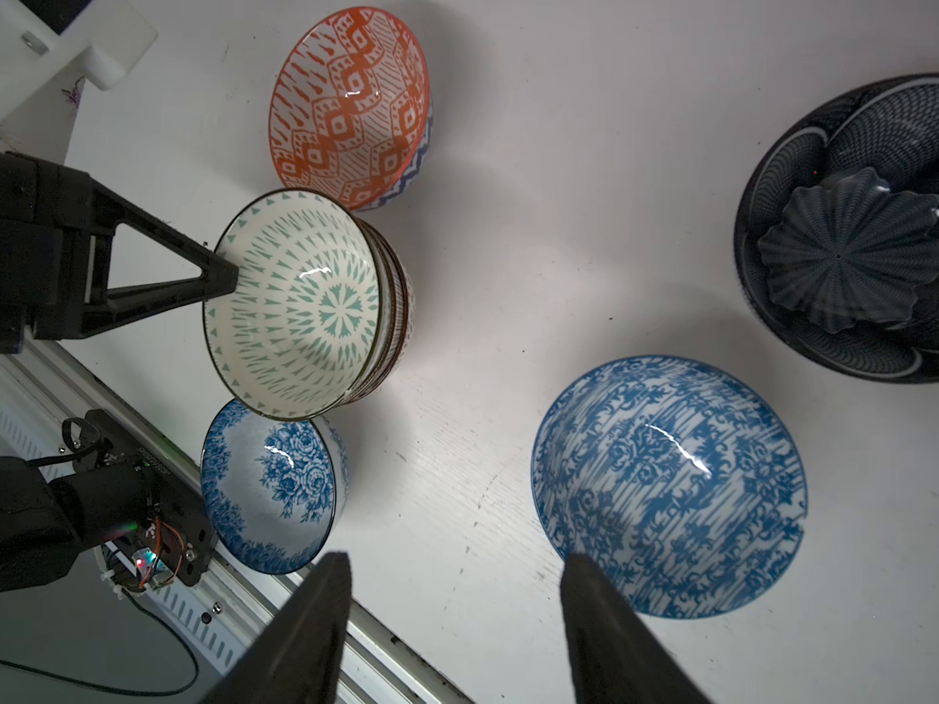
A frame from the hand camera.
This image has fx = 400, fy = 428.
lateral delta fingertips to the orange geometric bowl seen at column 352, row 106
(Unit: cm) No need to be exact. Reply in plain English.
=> The horizontal offset in the image from the tool tip to the orange geometric bowl seen at column 352, row 106 is 7 cm left.
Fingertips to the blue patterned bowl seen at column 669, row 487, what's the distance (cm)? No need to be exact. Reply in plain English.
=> The distance from the fingertips to the blue patterned bowl seen at column 669, row 487 is 18 cm.
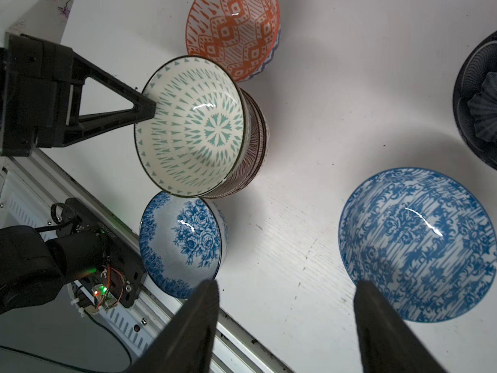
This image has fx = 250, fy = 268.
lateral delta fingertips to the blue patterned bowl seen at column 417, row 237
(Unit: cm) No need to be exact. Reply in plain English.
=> The horizontal offset in the image from the tool tip to the blue patterned bowl seen at column 417, row 237 is 13 cm right.
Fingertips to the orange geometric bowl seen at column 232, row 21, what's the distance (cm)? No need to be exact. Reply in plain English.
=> The distance from the fingertips to the orange geometric bowl seen at column 232, row 21 is 31 cm.
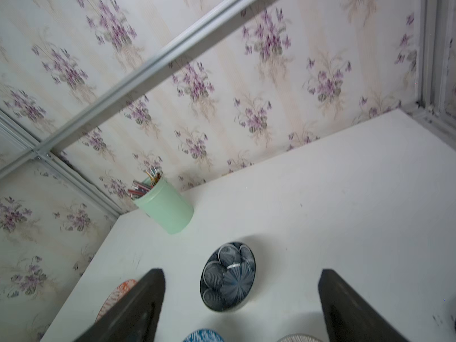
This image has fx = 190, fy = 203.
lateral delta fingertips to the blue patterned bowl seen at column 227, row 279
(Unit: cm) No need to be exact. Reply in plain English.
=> The horizontal offset in the image from the tool tip to the blue patterned bowl seen at column 227, row 279 is 2 cm left.
